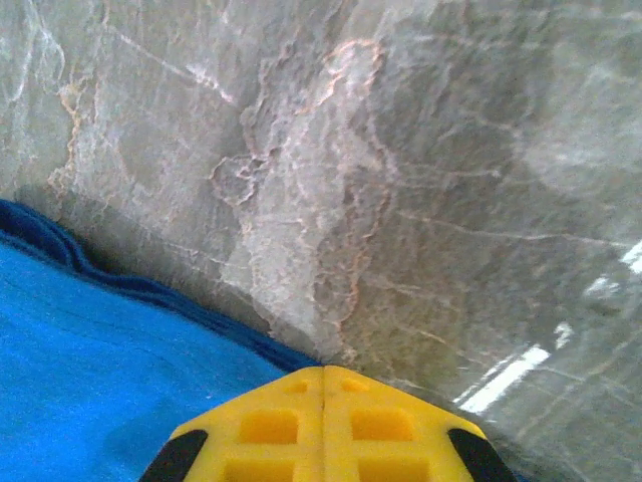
**Determine whether the point at [402, 37] or the point at [34, 298] is closer to the camera.**
point at [402, 37]

**what depth is the point at [188, 139] at
In centimeters, please. A rough figure will do. Just the number.**
9

**what is distance of the point at [569, 300] to the camera
In centimeters, please. A rough figure will do. Just the number.**
8

**Distance from the point at [569, 300] to the point at [511, 66], in centimeters? A rough figure will do. Just the number.**
5

**Between the point at [585, 154] and the point at [211, 278], which is at greater depth?**
point at [211, 278]

